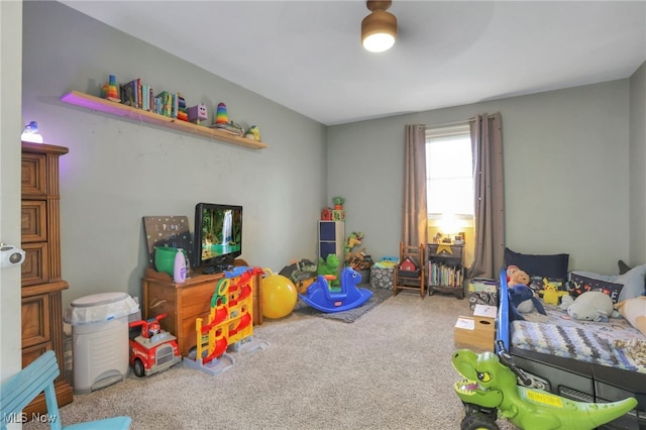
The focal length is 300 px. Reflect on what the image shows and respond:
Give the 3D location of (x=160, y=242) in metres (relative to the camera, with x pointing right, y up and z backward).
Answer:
(-1.37, -0.23, -2.56)

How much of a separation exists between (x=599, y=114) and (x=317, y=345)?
384 centimetres

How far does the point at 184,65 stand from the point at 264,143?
113cm

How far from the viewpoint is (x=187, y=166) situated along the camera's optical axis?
111 inches

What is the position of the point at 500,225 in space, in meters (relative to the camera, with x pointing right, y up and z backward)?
(2.19, -0.13, -3.74)

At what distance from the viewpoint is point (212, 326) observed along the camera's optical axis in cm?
218

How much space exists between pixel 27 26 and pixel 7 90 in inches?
58.8

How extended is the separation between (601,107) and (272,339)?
13.7 ft

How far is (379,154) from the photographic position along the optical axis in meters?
4.61

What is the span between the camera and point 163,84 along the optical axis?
8.56 feet

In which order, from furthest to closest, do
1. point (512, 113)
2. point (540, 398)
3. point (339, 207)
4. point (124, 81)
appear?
point (339, 207) > point (512, 113) > point (124, 81) > point (540, 398)

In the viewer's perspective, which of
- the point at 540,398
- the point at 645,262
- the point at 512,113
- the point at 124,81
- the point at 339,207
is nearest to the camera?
the point at 540,398

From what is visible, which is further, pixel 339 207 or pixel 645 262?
pixel 339 207

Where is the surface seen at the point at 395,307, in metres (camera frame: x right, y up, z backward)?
(0.84, -1.07, -3.52)

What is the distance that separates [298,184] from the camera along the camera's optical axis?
171 inches

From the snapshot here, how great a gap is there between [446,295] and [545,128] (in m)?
2.34

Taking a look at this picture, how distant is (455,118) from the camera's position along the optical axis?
4059 mm

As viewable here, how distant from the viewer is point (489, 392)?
4.42 feet

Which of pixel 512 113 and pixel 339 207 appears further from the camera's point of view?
pixel 339 207

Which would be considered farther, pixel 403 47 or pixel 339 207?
pixel 339 207

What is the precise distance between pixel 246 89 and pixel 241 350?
8.91ft

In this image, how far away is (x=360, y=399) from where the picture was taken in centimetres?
178

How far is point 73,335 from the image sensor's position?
186 cm
